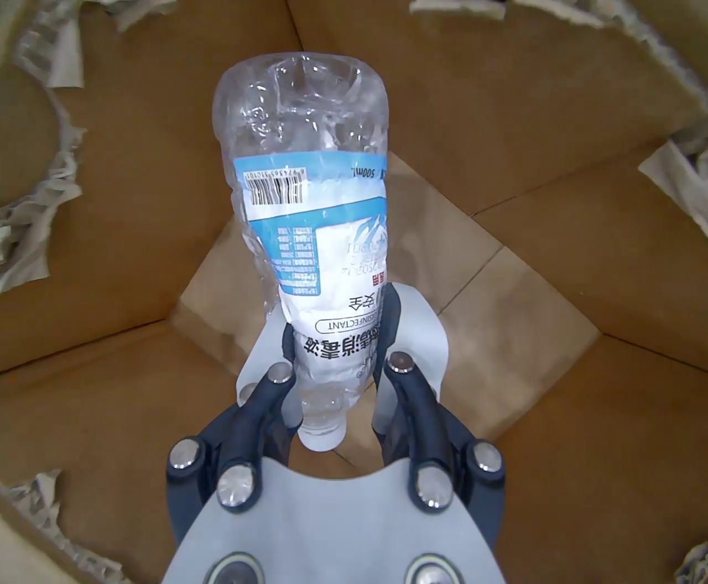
point column 488, row 329 depth (from camera) (mm): 212
true distance the bare box floor @ column 525, row 286 to point column 488, row 329 (mm): 43
camera-to-point column 629, row 428 distance (mm): 151
the bare box floor @ column 525, row 286 distance to camera (mm): 203
